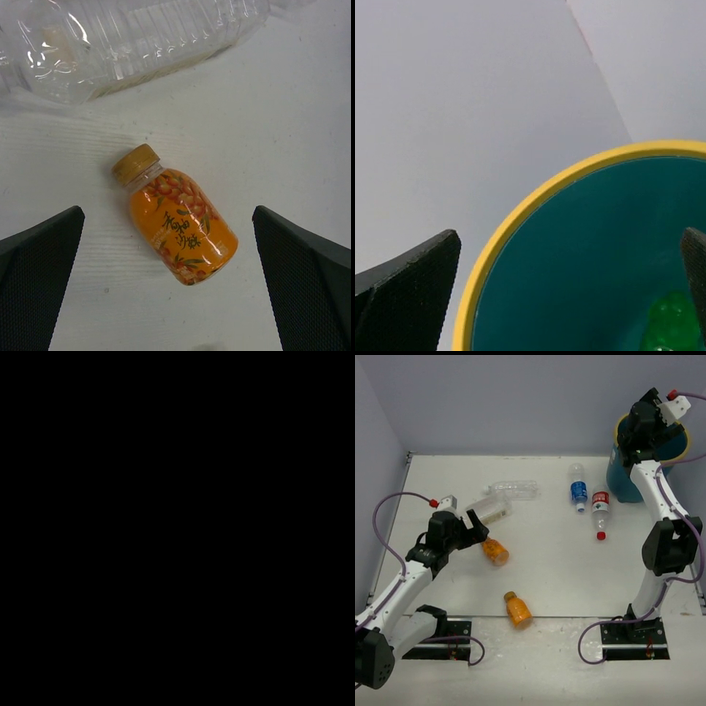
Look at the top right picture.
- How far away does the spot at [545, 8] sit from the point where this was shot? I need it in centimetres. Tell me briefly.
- Maybe 39 cm.
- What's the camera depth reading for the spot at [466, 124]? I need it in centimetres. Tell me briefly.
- Roughly 37 cm.
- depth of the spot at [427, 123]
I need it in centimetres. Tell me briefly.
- About 35 cm from the camera.
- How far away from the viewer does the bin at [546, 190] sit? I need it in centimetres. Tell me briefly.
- Approximately 33 cm.
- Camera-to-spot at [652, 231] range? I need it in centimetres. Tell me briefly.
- About 36 cm from the camera.
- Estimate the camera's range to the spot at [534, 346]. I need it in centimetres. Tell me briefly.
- The depth is 31 cm.
